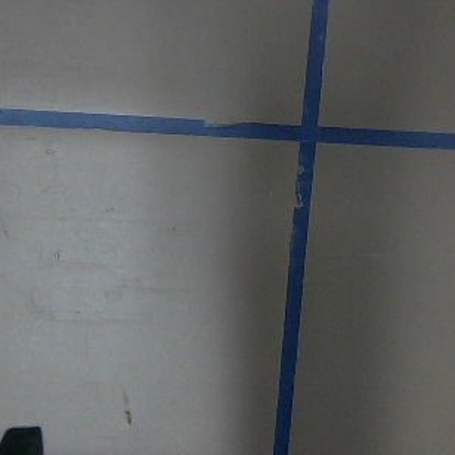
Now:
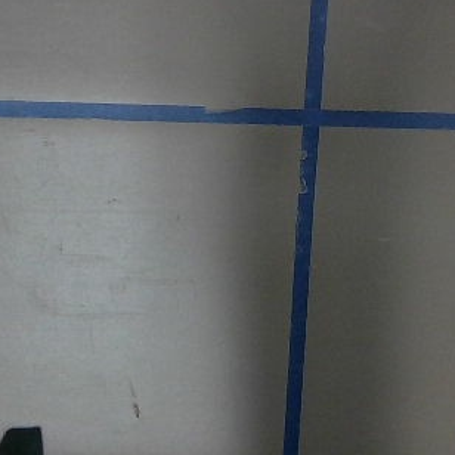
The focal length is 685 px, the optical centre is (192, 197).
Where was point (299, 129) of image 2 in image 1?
[296, 144]
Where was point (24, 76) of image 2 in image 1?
[28, 85]
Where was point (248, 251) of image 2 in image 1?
[243, 263]
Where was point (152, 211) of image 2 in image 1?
[150, 221]
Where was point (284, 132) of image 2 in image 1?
[281, 147]
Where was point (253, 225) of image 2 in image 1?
[248, 237]
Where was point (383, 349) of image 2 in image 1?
[373, 363]
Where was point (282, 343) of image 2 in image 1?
[274, 354]
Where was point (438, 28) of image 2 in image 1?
[434, 50]
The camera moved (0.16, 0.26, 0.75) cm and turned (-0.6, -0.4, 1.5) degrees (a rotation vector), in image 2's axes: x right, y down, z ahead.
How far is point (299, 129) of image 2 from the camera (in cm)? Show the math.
In image 1: (296, 144)
Lens distortion: small
Corrected for the turn = (296, 144) rotated by (0.6, 0.4, -1.5) degrees = (299, 134)
Shift in y = 134 - 129 = 5 px, too small to triangulate
Depth by eye ≈ 41.8 cm
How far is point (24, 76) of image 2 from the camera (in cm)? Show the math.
In image 1: (28, 85)
Lens distortion: small
Corrected for the turn = (28, 85) rotated by (0.6, 0.4, -1.5) degrees = (30, 82)
Shift in x = 30 - 24 = 6 px, too small to triangulate
Depth by eye ≈ 41.3 cm
